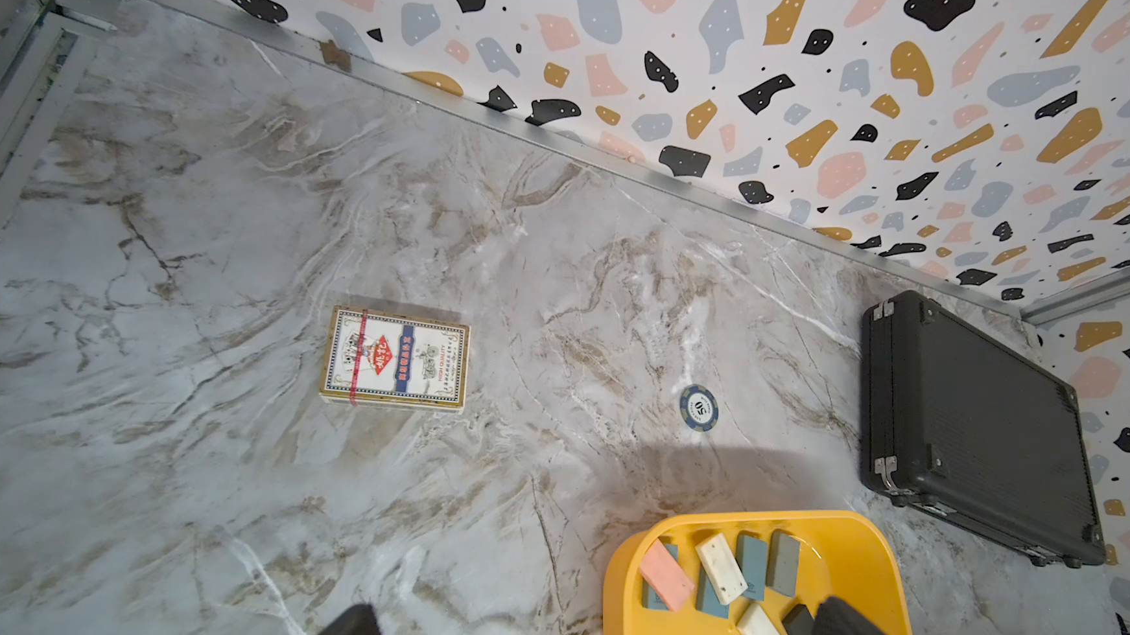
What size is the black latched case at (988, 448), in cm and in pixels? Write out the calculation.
True size ≈ 30.4 cm
Endpoints: (863, 371), (1098, 516)
Size in the image = √((1098 − 863)² + (516 − 371)²) = 276 px
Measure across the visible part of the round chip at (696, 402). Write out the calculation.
True size ≈ 4.1 cm
Endpoints: (691, 385), (706, 430)
Size in the image = √((706 − 691)² + (430 − 385)²) = 47 px
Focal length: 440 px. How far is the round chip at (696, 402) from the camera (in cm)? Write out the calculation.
Distance from the camera = focal length × true size / size in the image = 440 × 4.1 / 47 = 38.4 cm
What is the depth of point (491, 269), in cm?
35.9
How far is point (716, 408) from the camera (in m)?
0.402
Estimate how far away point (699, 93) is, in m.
0.406
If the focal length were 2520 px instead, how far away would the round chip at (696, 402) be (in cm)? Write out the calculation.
Distance from the camera = focal length × true size / size in the image = 2520 × 4.1 / 47 = 219.8 cm
